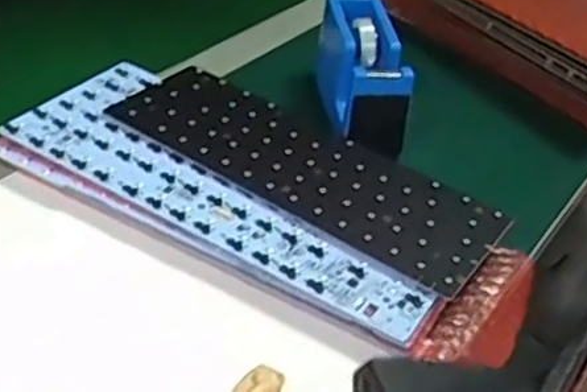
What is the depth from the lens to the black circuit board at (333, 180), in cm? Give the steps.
Edge pixels: (140, 90), (483, 260)
Actual size parallel to the image plane ≈ 26.1 cm
Size in pixels = √((483 − 140)² + (260 − 90)²) = 383 px
Focal length ≈ 760 px
Depth = focal length × actual size / size in pixels = 760 × 26.1 / 383 = 51.8 cm
